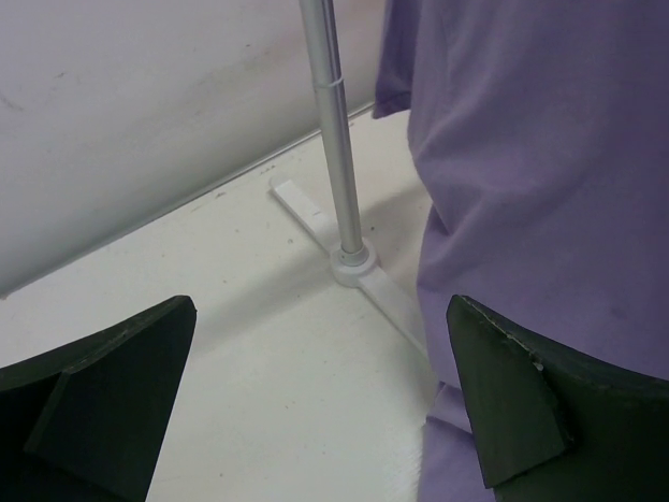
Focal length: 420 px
Question: What is the depth value of the surface at 482,246?
Answer: 324 millimeters

Question: Distance from the surface at 374,360 to the surface at 482,246?
Answer: 179 millimeters

Question: Does the surface at 199,321 or the surface at 534,171 sit farther from the camera?
Answer: the surface at 199,321

Question: Depth to the surface at 374,360, please.
Answer: 438 millimeters

Question: The surface at 643,461 and the surface at 199,321: distance?
Answer: 490 millimeters

Question: Compute the depth of the surface at 643,461 in camera coordinates.
Answer: 56 millimeters

Question: distance camera the surface at 16,473
Answer: 69 millimeters

